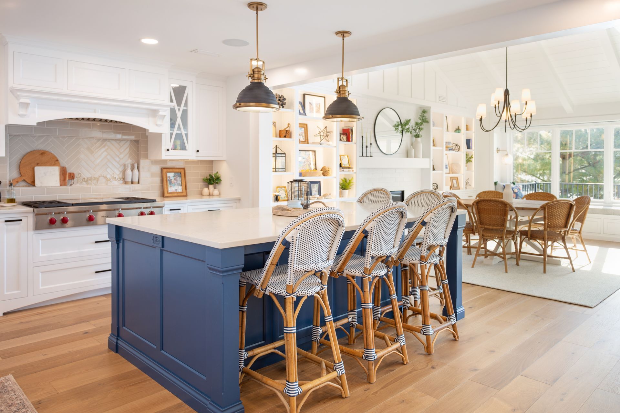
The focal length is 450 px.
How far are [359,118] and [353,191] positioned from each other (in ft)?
9.56

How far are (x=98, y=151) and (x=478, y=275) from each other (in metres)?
4.63

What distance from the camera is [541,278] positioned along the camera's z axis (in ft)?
16.9

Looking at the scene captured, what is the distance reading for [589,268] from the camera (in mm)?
5602

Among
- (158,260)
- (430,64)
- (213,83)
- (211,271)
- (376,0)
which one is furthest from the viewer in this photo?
(430,64)

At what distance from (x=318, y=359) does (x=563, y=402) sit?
134cm

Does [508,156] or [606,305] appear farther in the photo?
[508,156]

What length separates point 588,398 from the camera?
8.06ft

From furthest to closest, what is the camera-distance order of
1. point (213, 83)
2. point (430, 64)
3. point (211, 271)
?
1. point (430, 64)
2. point (213, 83)
3. point (211, 271)

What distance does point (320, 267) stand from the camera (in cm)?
233

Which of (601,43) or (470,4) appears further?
(601,43)

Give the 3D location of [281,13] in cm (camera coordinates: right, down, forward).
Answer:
(-22, -149, 344)

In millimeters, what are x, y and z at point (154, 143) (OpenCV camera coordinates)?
(-1856, -748, 5324)

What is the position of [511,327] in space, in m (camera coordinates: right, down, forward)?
(1.61, 0.97, 3.58)

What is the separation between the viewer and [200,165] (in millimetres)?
5910

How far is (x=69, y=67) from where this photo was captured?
4359 mm

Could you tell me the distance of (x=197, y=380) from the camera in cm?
241

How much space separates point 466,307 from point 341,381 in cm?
206

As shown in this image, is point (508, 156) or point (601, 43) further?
point (508, 156)

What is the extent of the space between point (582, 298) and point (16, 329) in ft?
16.5

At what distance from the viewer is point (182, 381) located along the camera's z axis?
8.26ft

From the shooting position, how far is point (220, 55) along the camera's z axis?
4633 mm

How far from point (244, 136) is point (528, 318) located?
142 inches
